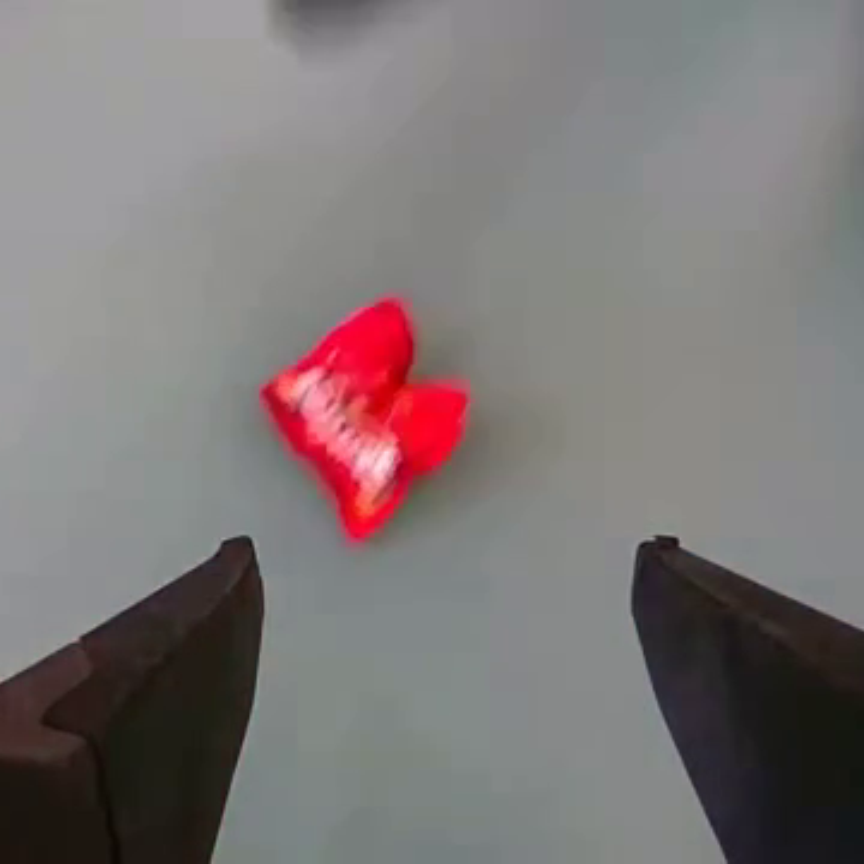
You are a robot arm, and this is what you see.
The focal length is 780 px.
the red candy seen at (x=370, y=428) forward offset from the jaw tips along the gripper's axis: 0.17m
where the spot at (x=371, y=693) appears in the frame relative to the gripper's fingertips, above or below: Below
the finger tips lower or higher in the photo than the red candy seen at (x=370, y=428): Lower
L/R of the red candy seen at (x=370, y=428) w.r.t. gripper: Left
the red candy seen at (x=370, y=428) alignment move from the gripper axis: 0.01m to the left, 0.04m down
